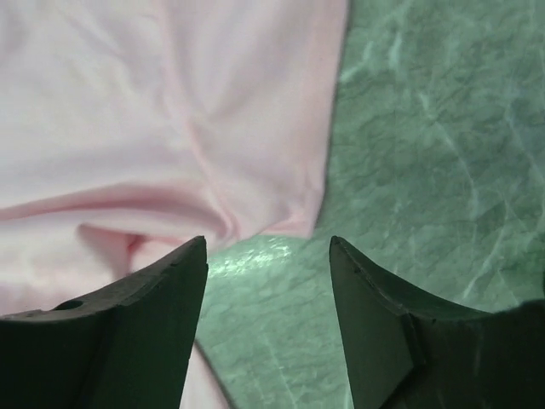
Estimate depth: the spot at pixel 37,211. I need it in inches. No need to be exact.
10 inches
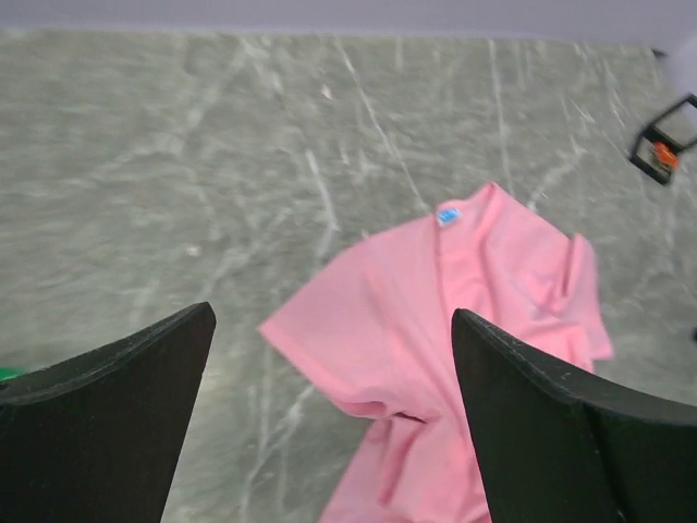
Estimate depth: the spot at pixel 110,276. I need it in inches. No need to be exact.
15 inches
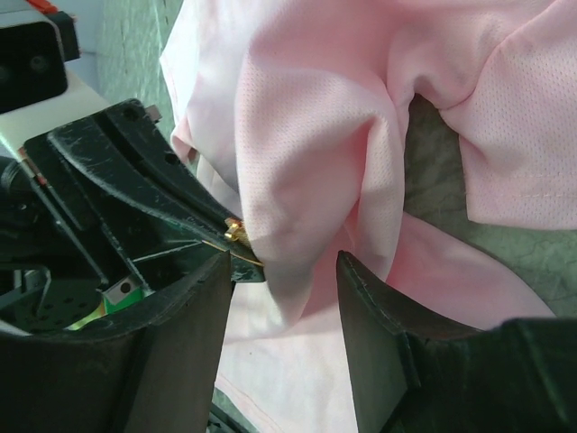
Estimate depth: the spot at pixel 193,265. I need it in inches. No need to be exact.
7 inches
